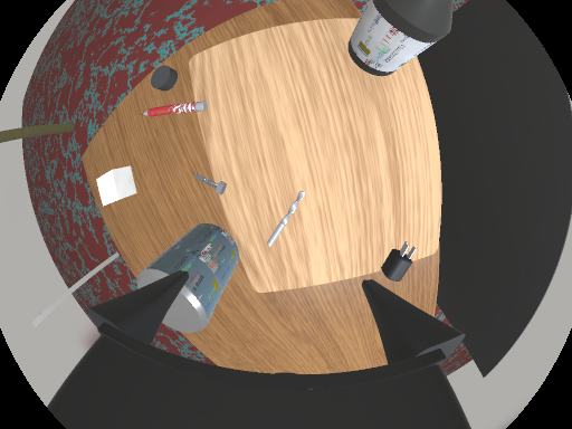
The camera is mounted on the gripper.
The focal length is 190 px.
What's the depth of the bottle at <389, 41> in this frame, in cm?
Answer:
8.9 cm
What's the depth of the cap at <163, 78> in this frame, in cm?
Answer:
14.9 cm
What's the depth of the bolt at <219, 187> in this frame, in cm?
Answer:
19.1 cm
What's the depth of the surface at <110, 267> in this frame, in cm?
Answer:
121.6 cm
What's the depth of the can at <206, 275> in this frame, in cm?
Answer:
14.7 cm
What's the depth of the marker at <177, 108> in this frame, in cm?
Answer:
16.7 cm
